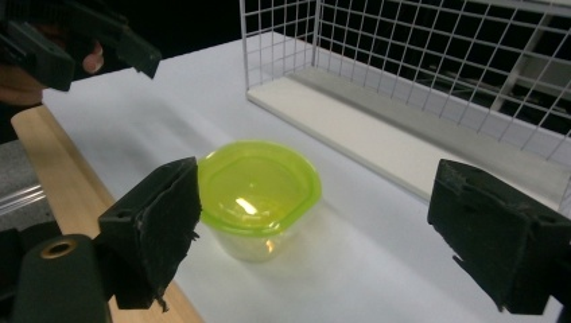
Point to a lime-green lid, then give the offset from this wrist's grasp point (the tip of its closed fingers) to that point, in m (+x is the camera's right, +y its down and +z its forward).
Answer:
(260, 185), offset (-0.030, 0.014, 0.138)

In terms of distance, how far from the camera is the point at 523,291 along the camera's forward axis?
0.07 meters

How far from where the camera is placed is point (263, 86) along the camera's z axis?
461mm

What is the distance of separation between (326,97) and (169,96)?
0.25 m

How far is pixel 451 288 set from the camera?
0.23m

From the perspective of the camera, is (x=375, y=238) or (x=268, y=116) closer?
(x=375, y=238)

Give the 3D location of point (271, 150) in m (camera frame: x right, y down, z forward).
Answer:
(-0.012, -0.010, 0.264)

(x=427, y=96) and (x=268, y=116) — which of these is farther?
(x=427, y=96)

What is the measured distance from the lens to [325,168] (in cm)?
34.1

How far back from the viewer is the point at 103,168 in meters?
0.33

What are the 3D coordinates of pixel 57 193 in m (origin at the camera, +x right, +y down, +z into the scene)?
(-0.253, 0.036, 0.323)

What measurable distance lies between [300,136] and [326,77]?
0.16 meters

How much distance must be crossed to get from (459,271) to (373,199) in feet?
0.32

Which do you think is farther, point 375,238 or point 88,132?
point 88,132

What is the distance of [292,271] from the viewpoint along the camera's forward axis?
24.3 centimetres

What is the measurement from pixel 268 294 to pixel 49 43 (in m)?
0.22

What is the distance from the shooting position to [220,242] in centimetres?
25.1

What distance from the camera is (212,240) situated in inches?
10.36
